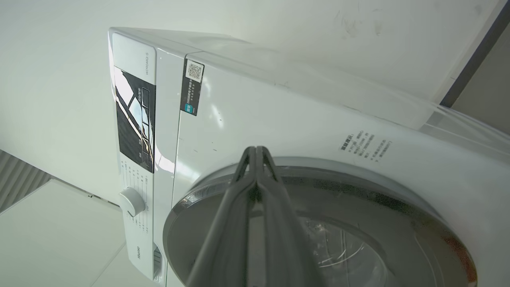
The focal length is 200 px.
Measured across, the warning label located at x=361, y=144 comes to 2.9 cm.
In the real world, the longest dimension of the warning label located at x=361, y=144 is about 4.7 cm.
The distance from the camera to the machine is 22.7 cm.
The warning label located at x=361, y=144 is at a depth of 22.3 cm.
